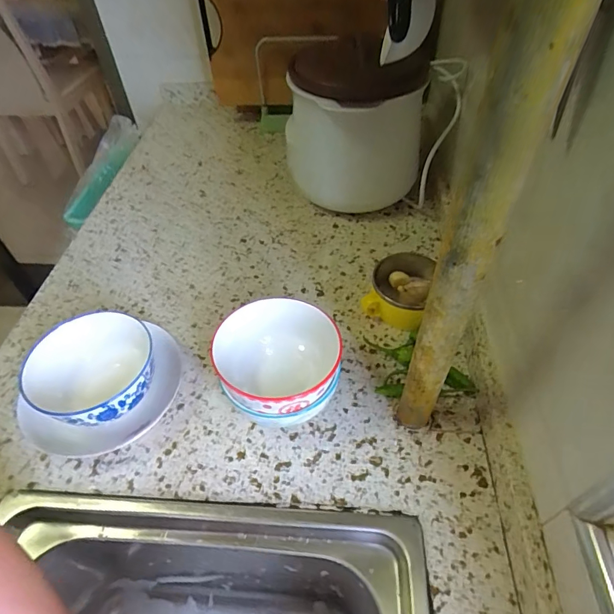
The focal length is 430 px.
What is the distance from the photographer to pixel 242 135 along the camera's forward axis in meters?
0.882

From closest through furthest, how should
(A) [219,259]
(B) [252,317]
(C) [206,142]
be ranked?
(B) [252,317], (A) [219,259], (C) [206,142]

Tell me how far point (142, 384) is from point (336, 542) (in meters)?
0.240

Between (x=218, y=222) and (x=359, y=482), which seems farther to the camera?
(x=218, y=222)

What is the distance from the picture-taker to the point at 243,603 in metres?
0.505

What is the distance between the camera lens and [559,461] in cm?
37.7

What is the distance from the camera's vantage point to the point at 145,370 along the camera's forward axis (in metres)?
0.427

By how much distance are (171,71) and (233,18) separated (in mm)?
238

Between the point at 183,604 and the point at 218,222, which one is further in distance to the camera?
the point at 218,222

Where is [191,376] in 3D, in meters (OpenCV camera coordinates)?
(-0.137, 0.082, 0.504)

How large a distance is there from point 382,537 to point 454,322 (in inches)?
8.40

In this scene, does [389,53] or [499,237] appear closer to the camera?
[499,237]

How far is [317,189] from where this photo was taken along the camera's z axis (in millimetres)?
814

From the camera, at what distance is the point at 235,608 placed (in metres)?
0.505

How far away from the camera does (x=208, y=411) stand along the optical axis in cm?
47.1

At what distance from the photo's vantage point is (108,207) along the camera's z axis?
737 mm

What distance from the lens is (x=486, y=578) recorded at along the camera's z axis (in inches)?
14.07

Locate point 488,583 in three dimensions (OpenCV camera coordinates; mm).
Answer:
(151, 230, 355)

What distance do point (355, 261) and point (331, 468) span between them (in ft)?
0.994

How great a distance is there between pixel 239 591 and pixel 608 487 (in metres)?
0.427

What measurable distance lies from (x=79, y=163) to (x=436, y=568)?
245.8 centimetres

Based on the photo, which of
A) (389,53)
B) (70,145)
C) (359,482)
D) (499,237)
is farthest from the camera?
(70,145)

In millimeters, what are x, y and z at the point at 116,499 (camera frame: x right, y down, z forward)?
(-184, 185, 410)
